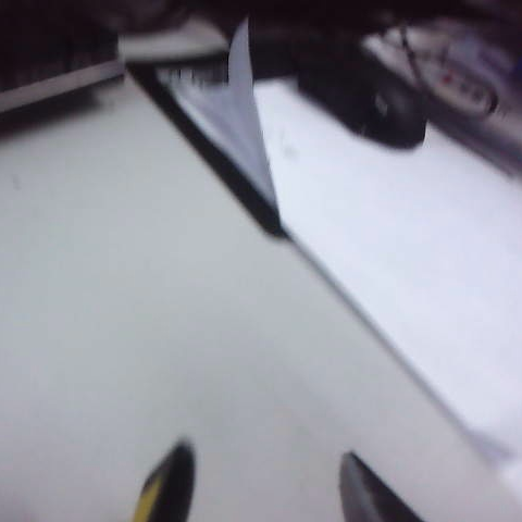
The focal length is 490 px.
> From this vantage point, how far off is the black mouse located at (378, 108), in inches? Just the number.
14
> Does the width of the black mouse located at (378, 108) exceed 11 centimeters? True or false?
false
